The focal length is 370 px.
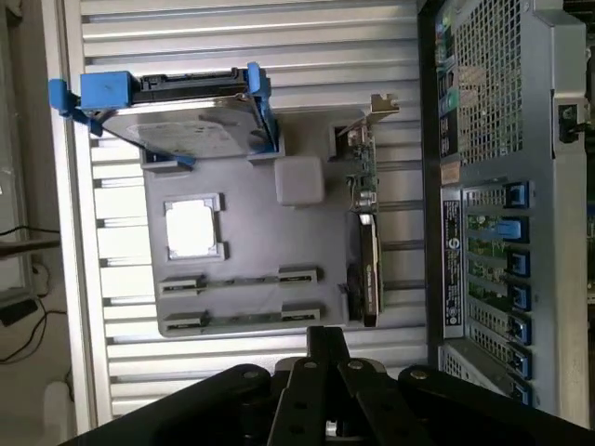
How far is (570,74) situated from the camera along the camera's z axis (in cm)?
18.6

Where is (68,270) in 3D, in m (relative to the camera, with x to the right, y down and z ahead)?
(-0.230, 0.044, 0.364)

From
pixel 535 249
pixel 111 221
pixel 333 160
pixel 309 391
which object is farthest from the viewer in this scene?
pixel 111 221

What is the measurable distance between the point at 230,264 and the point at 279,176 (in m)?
0.163

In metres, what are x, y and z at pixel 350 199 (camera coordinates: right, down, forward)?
(0.051, -0.027, 0.349)

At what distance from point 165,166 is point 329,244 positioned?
164 millimetres

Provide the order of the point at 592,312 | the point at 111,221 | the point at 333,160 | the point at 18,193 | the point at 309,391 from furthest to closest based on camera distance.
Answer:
the point at 18,193 → the point at 111,221 → the point at 333,160 → the point at 592,312 → the point at 309,391

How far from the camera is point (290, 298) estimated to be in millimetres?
354

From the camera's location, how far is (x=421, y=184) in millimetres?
359

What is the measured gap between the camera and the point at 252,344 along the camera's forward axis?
0.368 metres

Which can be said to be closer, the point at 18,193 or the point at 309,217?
the point at 309,217

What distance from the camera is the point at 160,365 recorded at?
37.0cm

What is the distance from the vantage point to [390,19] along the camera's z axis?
1.159 ft

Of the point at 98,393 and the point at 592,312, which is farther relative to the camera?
the point at 98,393

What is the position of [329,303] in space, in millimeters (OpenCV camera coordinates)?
(32, 73, 353)

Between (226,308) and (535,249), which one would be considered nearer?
(535,249)

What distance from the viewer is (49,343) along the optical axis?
1.273 metres

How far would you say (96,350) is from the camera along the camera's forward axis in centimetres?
36.9

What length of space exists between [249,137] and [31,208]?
1259 mm

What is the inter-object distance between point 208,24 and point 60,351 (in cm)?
134.0

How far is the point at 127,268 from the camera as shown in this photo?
0.365 metres

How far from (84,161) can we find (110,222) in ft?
0.216

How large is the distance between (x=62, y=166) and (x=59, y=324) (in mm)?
1159
